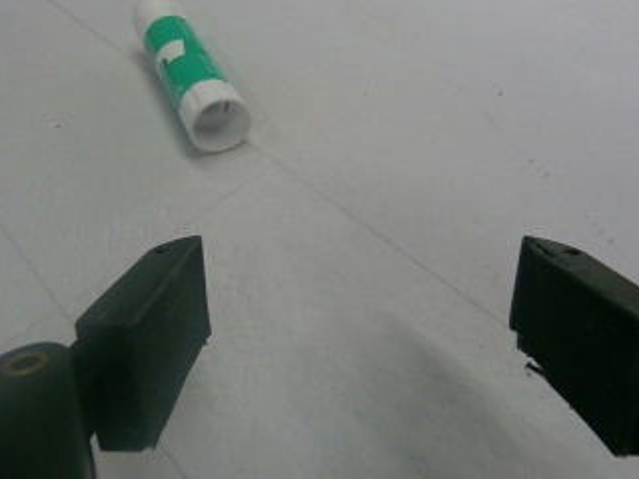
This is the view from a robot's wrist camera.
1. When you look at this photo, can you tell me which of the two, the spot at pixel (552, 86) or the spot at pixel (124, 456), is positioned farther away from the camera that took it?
For the spot at pixel (552, 86) versus the spot at pixel (124, 456), the deeper object is the spot at pixel (552, 86).
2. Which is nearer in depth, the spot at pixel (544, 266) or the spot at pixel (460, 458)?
Between the spot at pixel (544, 266) and the spot at pixel (460, 458), the one that comes first in depth is the spot at pixel (544, 266).
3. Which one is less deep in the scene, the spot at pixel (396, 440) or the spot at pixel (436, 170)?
In this photo, of the spot at pixel (396, 440) and the spot at pixel (436, 170), the one closer to the camera is the spot at pixel (396, 440).
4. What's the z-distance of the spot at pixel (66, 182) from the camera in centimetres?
In camera coordinates, the spot at pixel (66, 182) has a depth of 16.9 centimetres.
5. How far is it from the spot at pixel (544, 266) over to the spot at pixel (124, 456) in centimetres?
The actual distance between the spot at pixel (544, 266) and the spot at pixel (124, 456) is close to 11.1 centimetres.
